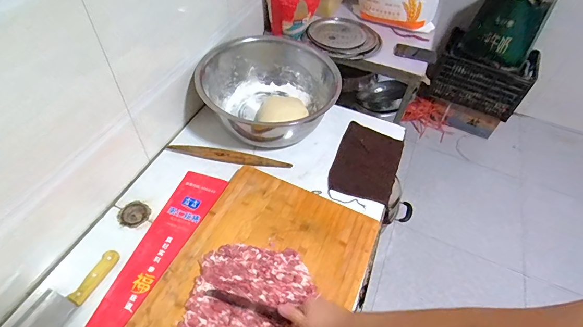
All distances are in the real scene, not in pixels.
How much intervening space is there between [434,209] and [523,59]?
0.916 metres

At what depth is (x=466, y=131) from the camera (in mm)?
2034

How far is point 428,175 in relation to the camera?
69.51 inches

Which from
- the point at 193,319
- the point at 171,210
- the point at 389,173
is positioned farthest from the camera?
the point at 389,173

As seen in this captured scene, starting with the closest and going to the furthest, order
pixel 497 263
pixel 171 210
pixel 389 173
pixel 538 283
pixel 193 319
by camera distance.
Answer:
1. pixel 193 319
2. pixel 171 210
3. pixel 389 173
4. pixel 538 283
5. pixel 497 263

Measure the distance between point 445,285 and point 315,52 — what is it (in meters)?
1.078

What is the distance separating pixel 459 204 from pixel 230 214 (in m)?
1.402

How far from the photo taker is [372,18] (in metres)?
1.323

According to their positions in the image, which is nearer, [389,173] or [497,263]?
[389,173]

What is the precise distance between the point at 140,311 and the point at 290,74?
0.794 metres

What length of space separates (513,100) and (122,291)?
6.758 feet

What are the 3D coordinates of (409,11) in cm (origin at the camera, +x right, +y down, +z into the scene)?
(45.0, -58.2, 127.1)

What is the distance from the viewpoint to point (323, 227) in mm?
775

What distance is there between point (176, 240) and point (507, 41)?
1.795 meters

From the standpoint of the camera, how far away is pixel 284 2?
115.0 cm

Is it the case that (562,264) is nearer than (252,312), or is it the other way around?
(252,312)

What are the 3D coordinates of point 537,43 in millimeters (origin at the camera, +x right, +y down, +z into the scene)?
(1230, -599, 1661)

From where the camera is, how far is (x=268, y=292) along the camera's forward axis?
2.102 ft

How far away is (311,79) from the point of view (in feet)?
3.499

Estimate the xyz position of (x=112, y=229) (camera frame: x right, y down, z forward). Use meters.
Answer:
(-0.406, 0.149, 0.752)

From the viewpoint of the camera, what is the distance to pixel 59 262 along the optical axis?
72.3 cm

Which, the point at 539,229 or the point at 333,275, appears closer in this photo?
the point at 333,275

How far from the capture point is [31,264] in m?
0.688
